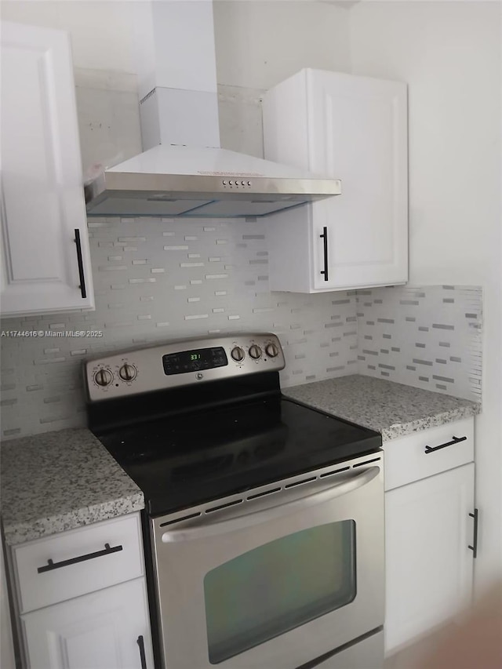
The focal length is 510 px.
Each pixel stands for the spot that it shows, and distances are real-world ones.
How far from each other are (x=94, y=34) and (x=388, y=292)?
1.41 m

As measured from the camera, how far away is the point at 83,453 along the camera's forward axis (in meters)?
1.49

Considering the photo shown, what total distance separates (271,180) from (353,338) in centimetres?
103

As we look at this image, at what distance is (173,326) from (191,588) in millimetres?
903

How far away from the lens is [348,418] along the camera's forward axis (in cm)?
168

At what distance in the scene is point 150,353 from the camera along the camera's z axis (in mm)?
1723

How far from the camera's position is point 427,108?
5.99ft

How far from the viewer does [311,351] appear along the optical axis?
7.18 feet

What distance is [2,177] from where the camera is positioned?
1285 mm

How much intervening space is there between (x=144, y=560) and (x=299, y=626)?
0.54m

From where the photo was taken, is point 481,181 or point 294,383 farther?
point 294,383

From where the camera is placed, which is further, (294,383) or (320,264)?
(294,383)

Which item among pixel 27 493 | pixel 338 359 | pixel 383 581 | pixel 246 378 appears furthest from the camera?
pixel 338 359

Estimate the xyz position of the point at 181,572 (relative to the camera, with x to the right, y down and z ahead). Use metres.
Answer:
(-0.17, 0.58, 1.25)

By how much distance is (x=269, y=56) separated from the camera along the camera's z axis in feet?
6.48

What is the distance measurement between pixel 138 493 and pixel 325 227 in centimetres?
107

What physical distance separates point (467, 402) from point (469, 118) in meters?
0.96

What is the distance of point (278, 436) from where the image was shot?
62.2 inches

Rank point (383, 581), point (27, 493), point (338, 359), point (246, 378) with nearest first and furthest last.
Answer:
point (27, 493), point (383, 581), point (246, 378), point (338, 359)

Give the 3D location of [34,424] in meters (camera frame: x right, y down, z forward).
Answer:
(-0.70, 0.29, 1.66)

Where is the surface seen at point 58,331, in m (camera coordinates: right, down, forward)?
(-0.63, -0.01, 1.66)

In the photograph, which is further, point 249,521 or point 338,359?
point 338,359

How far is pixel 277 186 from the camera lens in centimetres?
148
